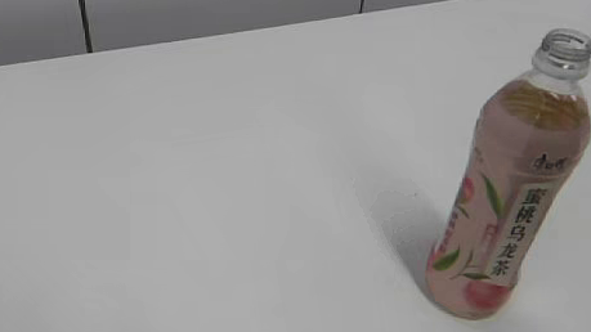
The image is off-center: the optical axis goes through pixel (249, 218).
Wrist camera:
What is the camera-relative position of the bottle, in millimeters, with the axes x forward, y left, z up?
(358, -158, 46)
